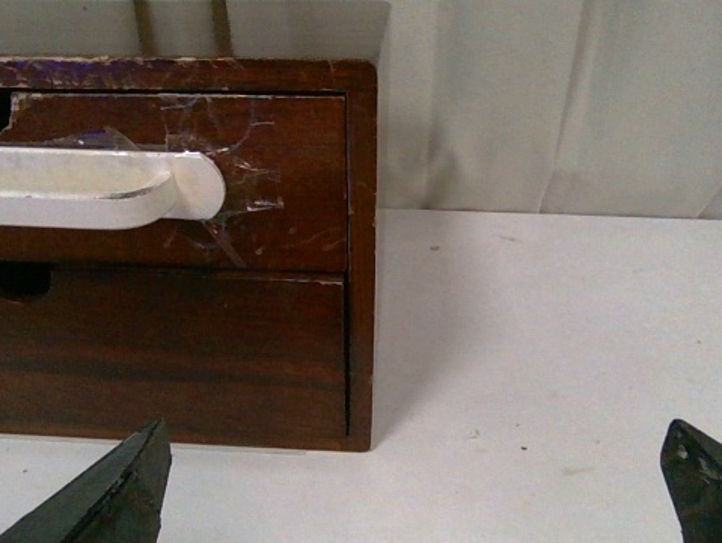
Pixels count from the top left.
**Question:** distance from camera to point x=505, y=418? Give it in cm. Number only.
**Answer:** 37.7

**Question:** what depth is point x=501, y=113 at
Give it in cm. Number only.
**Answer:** 57.9

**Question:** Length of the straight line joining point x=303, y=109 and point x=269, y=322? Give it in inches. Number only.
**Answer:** 4.1

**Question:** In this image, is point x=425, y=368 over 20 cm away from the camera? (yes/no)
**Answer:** Yes.

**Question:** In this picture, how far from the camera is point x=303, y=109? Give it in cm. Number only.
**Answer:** 24.6

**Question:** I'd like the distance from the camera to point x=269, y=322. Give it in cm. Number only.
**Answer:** 29.5

